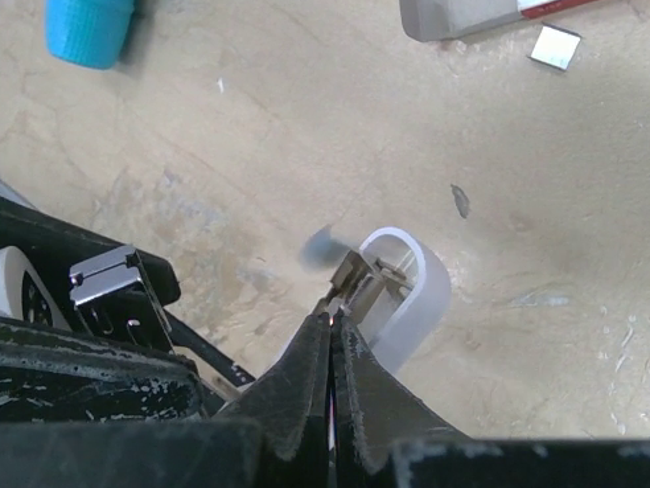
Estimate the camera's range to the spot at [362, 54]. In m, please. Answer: It's roughly 0.255 meters from the lens.
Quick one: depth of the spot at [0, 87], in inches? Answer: Depth: 17.3 inches.
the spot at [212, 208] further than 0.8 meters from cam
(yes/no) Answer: no
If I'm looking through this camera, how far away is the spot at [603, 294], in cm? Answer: Approximately 20.9 centimeters.
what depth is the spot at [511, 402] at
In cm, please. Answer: Approximately 23.5 centimeters.
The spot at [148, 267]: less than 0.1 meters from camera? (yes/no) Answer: no
